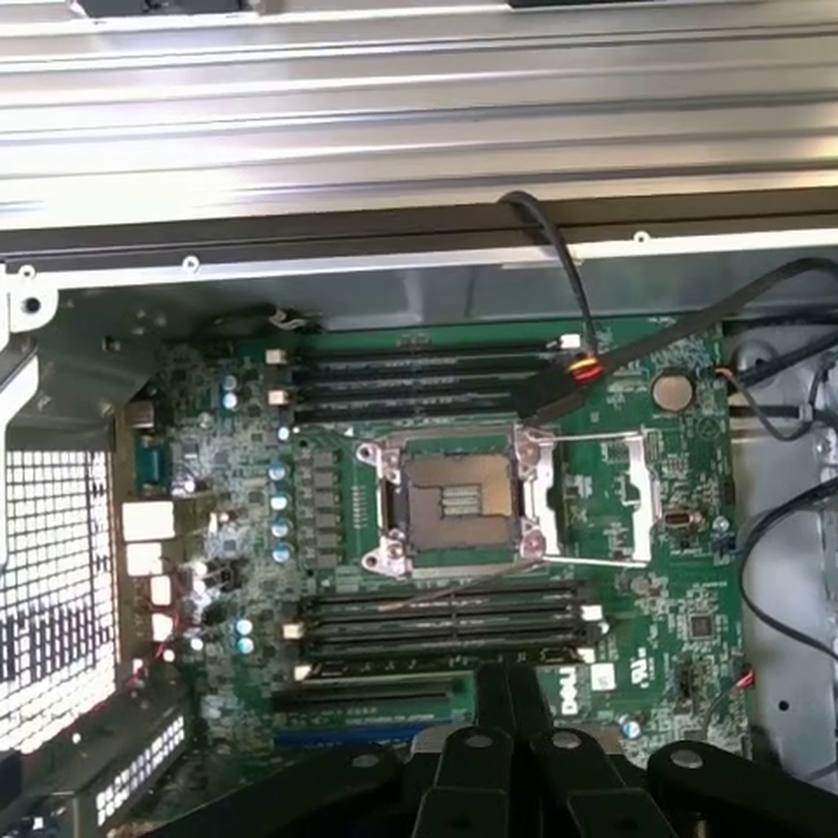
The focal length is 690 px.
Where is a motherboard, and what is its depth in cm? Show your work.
Location: (398, 540)
Edge pixels: (180, 553), (732, 538)
Span in the image = √((732 - 180)² + (553 - 538)²) = 552 px
Actual span ≈ 28.6 cm
Depth = focal length × actual span / span in the image = 690 × 28.6 / 552 = 35.8 cm
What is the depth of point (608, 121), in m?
0.389
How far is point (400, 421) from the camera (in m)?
0.359
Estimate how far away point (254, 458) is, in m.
0.358
